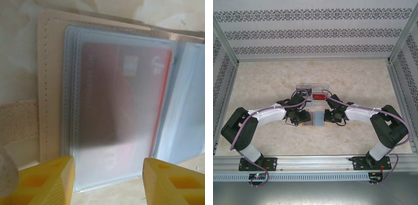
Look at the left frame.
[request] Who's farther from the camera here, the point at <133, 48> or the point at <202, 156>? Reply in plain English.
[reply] Looks like the point at <202, 156>.
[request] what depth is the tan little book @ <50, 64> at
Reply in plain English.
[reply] Looks like 0.081 m.
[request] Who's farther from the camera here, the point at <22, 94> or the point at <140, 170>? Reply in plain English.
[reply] The more distant is the point at <140, 170>.
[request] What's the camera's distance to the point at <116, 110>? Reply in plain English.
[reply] Approximately 0.096 m.
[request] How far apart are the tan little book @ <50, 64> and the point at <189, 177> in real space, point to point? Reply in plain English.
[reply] It's about 0.080 m.
